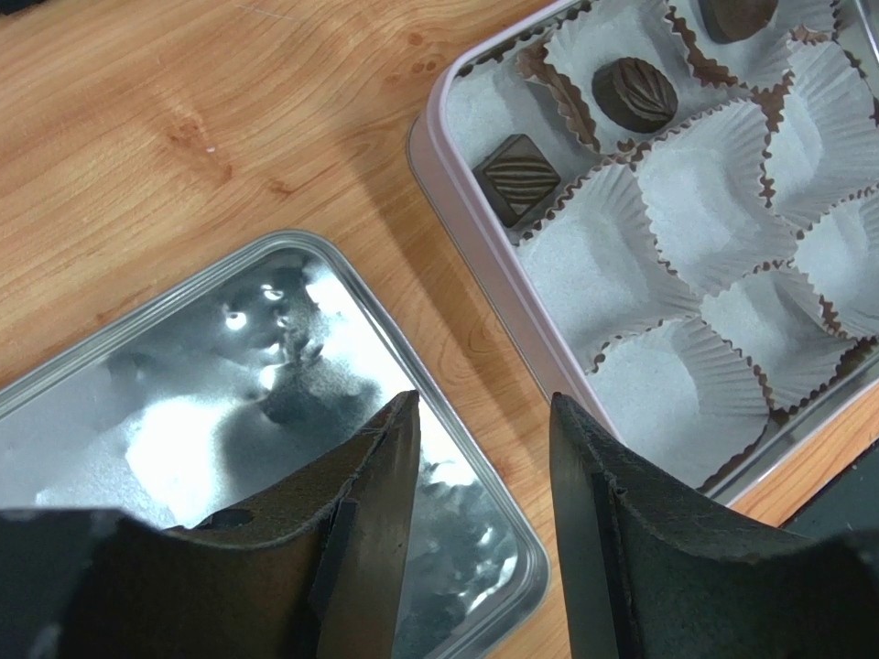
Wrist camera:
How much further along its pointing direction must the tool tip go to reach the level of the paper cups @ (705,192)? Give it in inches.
5.1 in.
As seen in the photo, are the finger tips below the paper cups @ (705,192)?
Yes.
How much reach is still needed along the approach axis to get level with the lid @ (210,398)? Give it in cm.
3.8 cm.
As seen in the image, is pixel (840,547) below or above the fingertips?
Below.
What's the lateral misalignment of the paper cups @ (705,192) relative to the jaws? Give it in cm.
Right by 9.3 cm.
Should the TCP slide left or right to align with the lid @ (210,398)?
Left.
